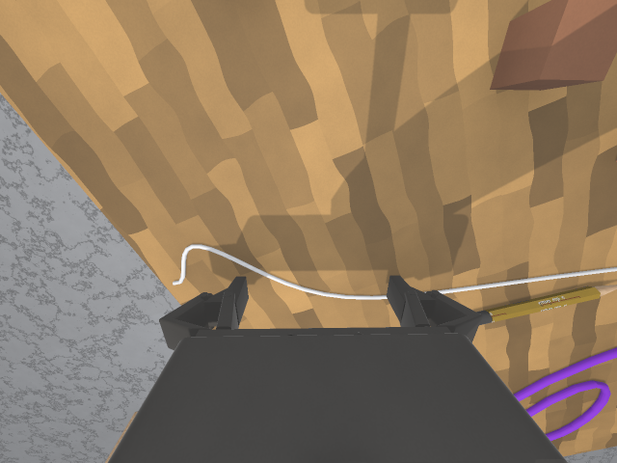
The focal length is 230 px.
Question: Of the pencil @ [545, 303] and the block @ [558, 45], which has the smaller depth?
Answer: block

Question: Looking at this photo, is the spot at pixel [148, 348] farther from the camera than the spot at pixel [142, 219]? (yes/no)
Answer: Yes.

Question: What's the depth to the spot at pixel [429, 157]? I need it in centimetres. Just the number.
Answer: 14.3

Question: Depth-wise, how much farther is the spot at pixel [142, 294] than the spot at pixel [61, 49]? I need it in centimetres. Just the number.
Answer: 101.4

